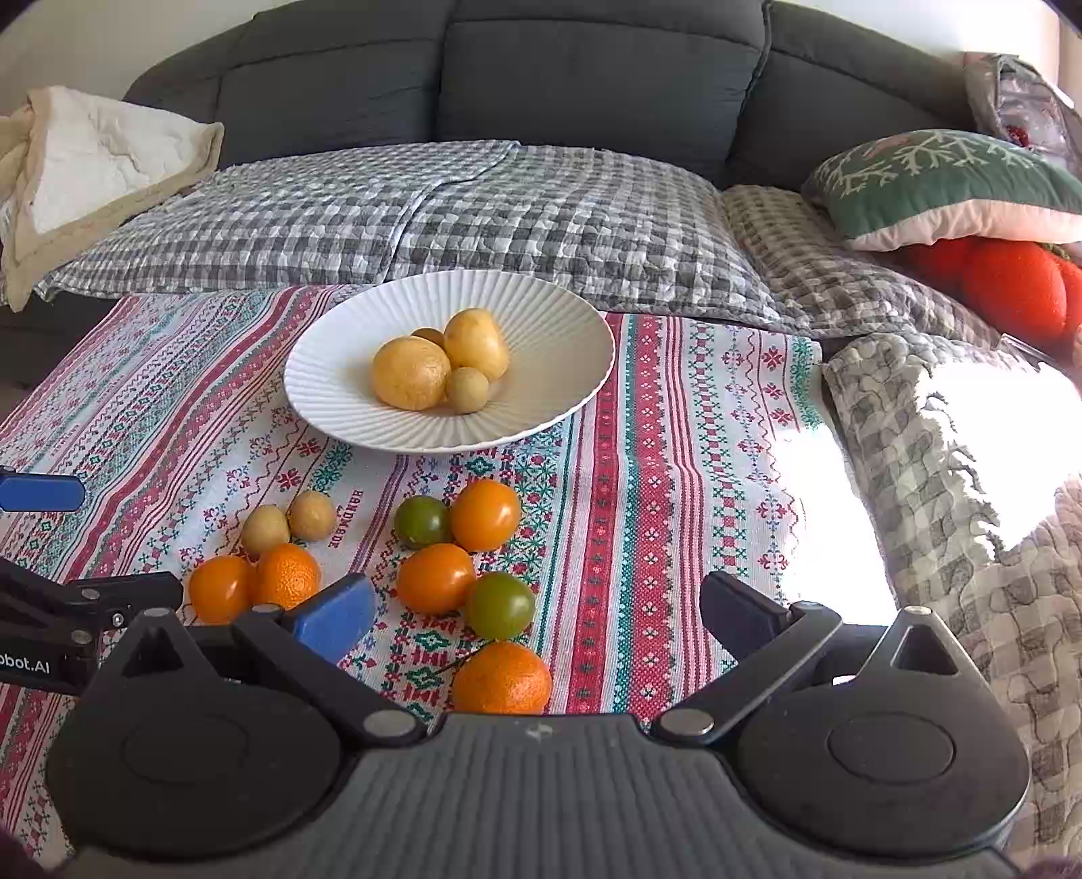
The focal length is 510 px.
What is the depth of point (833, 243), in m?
0.472
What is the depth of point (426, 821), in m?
0.038
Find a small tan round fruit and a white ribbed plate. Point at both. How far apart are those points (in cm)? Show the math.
Small tan round fruit: pixel (411, 367), depth ≈ 28.9 cm
White ribbed plate: pixel (561, 346), depth ≈ 33.2 cm
Difference across the image ≈ 9.3 cm
Depth difference = 33.2 - 28.9 = 4.3 cm
Straight-line distance = sqrt(difference across the image^2 + depth difference^2) = sqrt(9.3^2 + 4.3^2) = 10.2 cm
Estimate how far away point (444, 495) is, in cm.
26.8
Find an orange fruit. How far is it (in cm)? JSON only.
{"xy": [505, 679], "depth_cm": 16.5}
